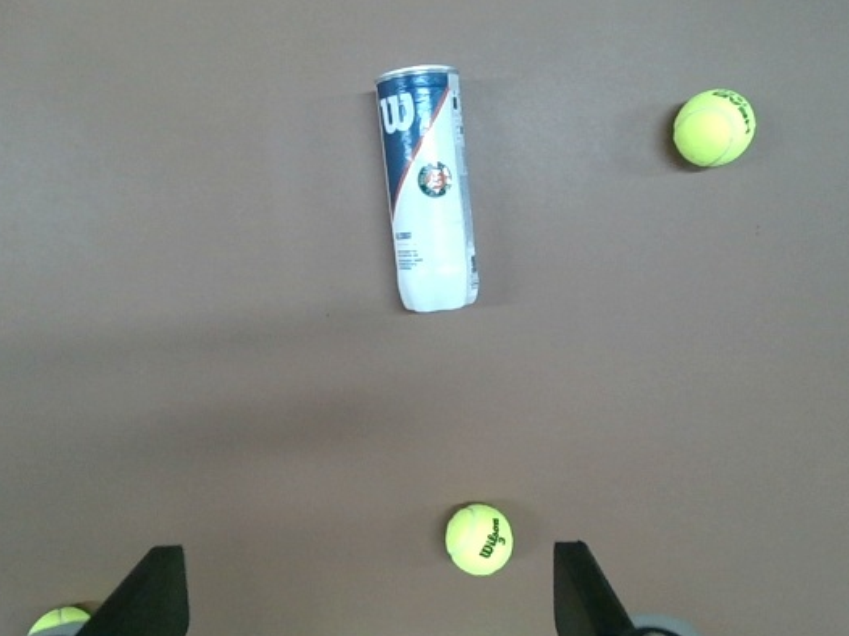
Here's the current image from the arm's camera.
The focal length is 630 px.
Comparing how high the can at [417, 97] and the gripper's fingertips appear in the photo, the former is higher.
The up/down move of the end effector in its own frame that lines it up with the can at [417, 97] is 208 mm up.
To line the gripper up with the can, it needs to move 19 mm to the right.
